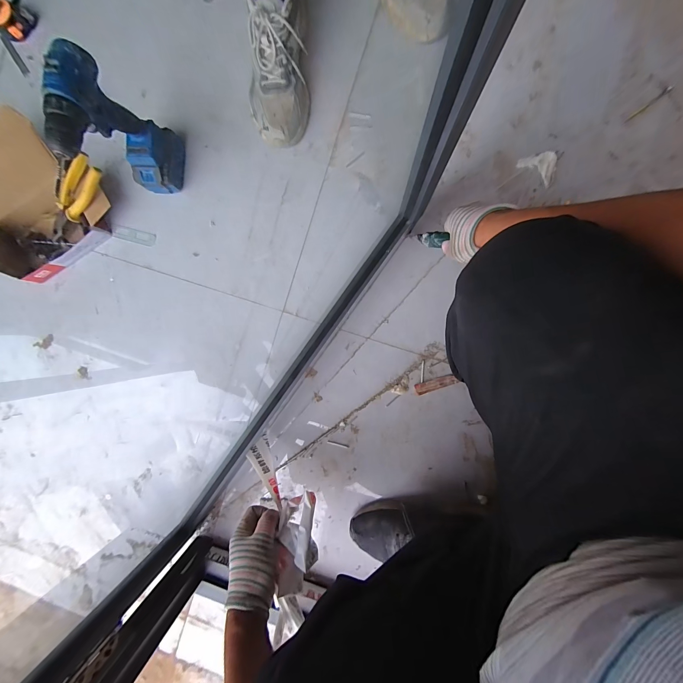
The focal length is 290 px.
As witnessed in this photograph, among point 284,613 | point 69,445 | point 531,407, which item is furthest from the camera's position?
point 69,445

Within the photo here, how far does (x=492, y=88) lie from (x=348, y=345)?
580mm

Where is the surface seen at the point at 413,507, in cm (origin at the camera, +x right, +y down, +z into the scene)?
(14.8, 34.0, 59.1)

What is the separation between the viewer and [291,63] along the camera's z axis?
0.53 metres

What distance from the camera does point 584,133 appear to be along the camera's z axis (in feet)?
1.84

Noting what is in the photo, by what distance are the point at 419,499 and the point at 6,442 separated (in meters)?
0.94

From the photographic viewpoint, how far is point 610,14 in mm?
562

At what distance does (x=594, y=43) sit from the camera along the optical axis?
1.826ft

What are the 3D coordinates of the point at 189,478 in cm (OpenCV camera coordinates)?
(-33.5, 30.3, 63.5)

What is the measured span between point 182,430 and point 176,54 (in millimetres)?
851

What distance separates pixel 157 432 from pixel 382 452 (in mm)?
491

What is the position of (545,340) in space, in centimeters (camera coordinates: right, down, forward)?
(13.0, 0.0, 18.4)

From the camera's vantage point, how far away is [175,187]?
23.81 inches

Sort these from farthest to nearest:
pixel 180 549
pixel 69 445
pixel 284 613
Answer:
pixel 69 445 → pixel 180 549 → pixel 284 613

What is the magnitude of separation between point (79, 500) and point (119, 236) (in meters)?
0.60

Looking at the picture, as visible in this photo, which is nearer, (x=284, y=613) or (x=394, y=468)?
(x=284, y=613)

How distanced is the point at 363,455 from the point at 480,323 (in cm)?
46.4

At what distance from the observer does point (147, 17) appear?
2.184 feet

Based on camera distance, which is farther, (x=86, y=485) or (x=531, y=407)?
(x=86, y=485)

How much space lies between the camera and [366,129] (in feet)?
1.94

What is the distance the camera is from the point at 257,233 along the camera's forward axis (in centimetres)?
61.2

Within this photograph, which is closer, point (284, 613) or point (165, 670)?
point (284, 613)

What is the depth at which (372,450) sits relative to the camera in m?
0.60
